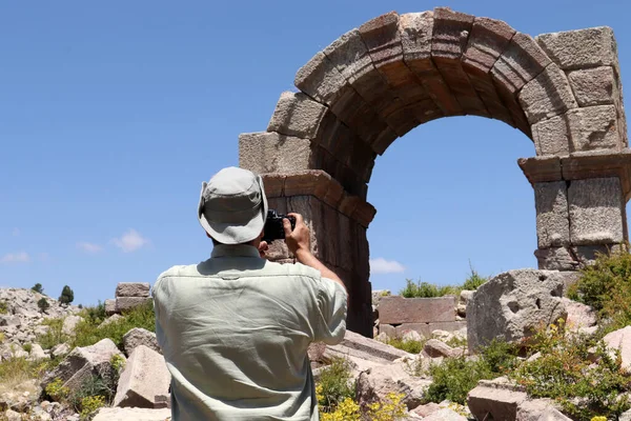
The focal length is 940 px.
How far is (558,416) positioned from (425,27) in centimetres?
640

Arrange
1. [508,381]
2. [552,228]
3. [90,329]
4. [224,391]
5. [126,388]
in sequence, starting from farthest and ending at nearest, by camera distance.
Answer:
[90,329], [552,228], [126,388], [508,381], [224,391]

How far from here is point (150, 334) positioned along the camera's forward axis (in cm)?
1050

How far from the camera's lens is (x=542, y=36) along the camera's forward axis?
34.6 ft

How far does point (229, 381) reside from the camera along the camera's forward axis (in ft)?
9.93

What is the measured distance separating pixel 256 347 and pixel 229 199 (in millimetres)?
537

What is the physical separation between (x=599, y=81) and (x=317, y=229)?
11.8 feet

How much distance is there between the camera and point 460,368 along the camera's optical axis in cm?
766

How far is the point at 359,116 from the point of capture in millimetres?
12102

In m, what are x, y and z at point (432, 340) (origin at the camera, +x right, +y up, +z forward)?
(1.15, -1.28, 9.22)

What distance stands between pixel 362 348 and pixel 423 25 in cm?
386

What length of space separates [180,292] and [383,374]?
430cm

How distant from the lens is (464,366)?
768cm

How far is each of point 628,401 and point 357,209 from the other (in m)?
7.06

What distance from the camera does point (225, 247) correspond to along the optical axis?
3252 mm

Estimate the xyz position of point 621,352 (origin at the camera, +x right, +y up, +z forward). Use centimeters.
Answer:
(209, -97, 641)

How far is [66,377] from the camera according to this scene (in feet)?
30.0

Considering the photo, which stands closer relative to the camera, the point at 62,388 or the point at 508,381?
the point at 508,381

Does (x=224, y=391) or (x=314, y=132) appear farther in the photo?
(x=314, y=132)

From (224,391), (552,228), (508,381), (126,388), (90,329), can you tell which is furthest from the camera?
(90,329)

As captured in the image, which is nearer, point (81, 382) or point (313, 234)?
point (81, 382)

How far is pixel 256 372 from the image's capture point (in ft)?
9.98

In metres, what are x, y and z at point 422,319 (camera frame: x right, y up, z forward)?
(1.83, -1.86, 16.03)
